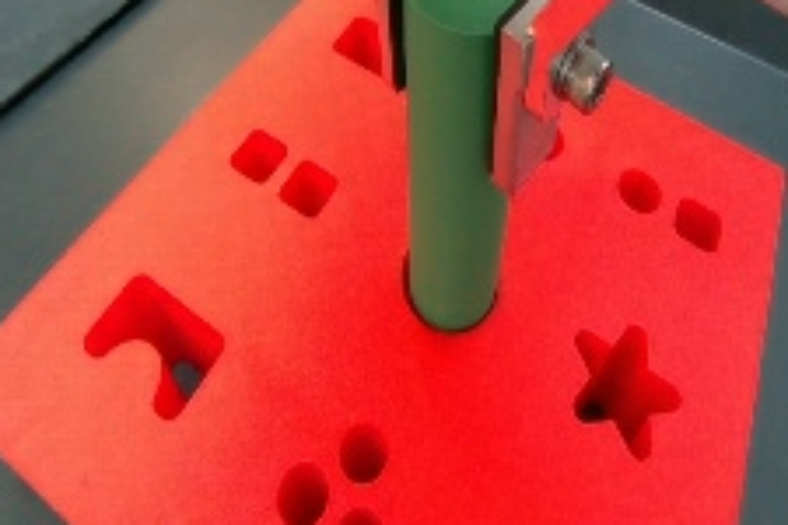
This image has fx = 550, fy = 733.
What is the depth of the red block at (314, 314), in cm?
18.9
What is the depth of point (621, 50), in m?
0.35
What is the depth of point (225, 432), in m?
0.17
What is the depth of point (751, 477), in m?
0.22
